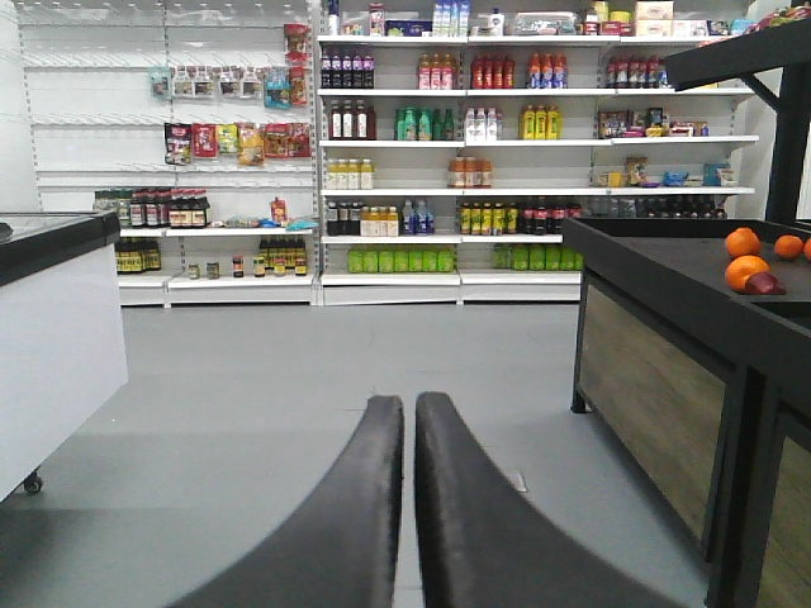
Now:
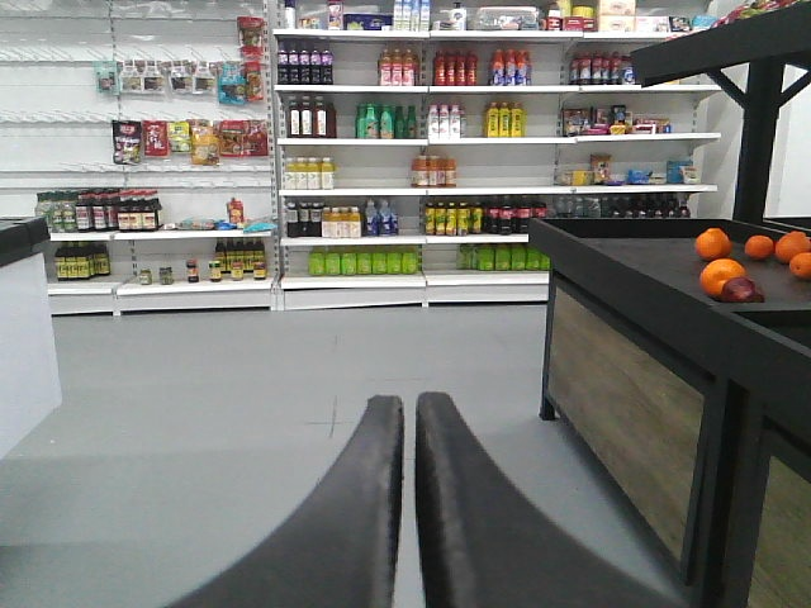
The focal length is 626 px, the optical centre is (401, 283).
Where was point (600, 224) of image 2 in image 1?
[632, 224]
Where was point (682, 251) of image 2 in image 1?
[713, 250]
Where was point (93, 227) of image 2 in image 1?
[145, 224]
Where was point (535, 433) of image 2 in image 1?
[566, 425]
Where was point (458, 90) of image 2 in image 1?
[495, 93]
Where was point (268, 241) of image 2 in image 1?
[308, 239]
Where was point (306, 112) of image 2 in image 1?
[347, 115]
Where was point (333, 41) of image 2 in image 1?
[375, 46]
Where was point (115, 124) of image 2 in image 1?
[168, 127]
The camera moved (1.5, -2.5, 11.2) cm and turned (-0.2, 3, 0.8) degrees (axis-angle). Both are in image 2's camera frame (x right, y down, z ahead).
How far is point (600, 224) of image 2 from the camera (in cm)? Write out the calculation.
In image 1: (632, 224)
Lens distortion: small
With the camera's turn undone = (632, 224) rotated by (0.2, -3, -0.8) degrees = (595, 220)
Parallax in x = 595 - 600 = -5 px, too small to triangulate
Depth by eye ≈ 207.4 cm
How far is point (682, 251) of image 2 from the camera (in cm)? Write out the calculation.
In image 1: (713, 250)
Lens distortion: small
With the camera's turn undone = (713, 250) rotated by (0.2, -3, -0.8) degrees = (673, 245)
Parallax in x = 673 - 682 = -9 px, too small to triangulate
Depth by eye ≈ 180.6 cm
